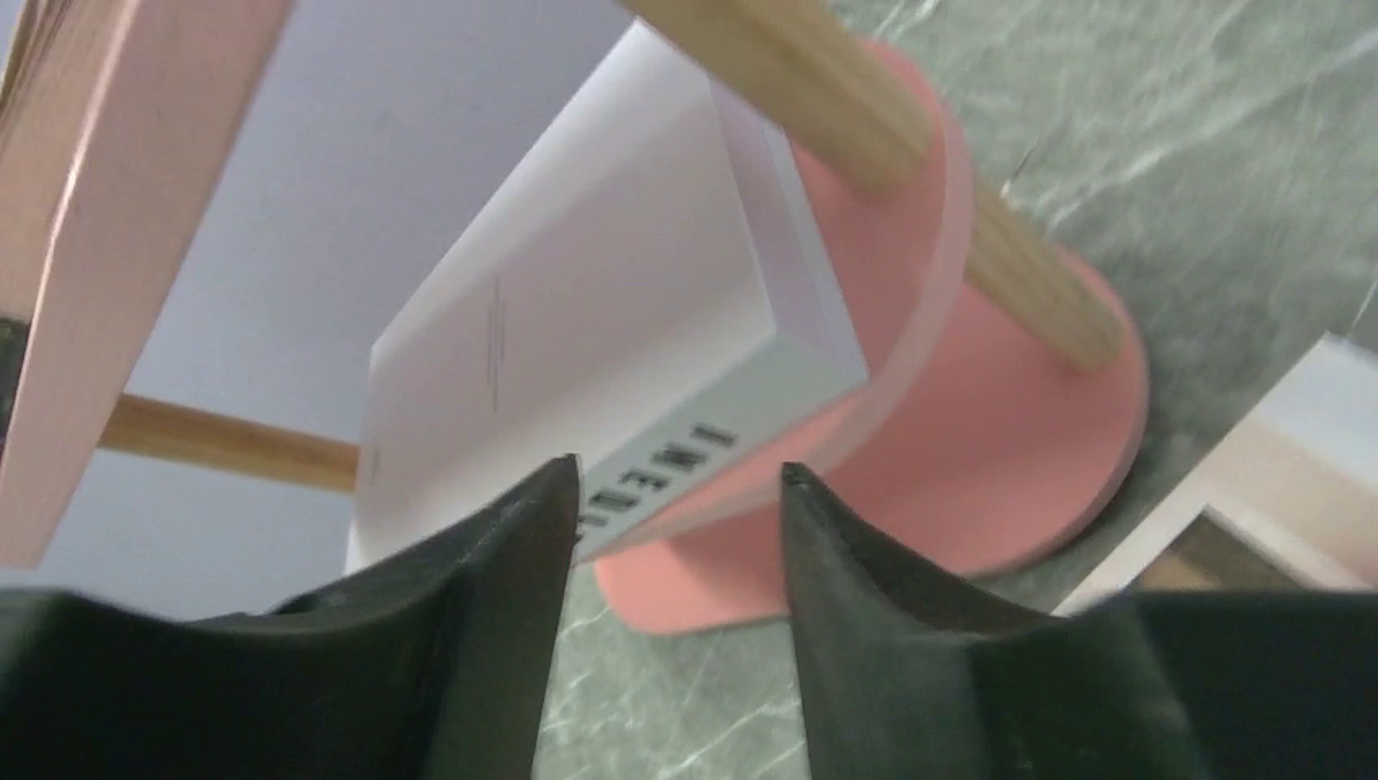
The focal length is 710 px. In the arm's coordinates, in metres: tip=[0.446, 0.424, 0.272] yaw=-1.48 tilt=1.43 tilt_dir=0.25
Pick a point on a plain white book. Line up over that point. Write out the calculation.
Plain white book: pixel (624, 333)
Spot straight below the gripper: (1121, 621)
Gap right in the image: about -0.044 m
Gap up in the image: about 0.062 m
Image right, in the arm's axes = (cos(yaw), sin(yaw)) = (cos(-1.48), sin(-1.48)) = (0.091, -0.996)
Image up, in the arm's axes = (-sin(yaw), cos(yaw)) = (0.996, 0.091)
Move = gap right * image right + gap up * image up = -0.044 * (0.091, -0.996) + 0.062 * (0.996, 0.091) = (0.058, 0.049) m
Target = tip + move = (0.446, 0.424) + (0.058, 0.049) = (0.504, 0.473) m
Distance to move = sqrt(0.058^2 + 0.049^2) = 0.076 m
Lined up to begin with (within 0.02 m)? 0.076 >= 0.02, so no
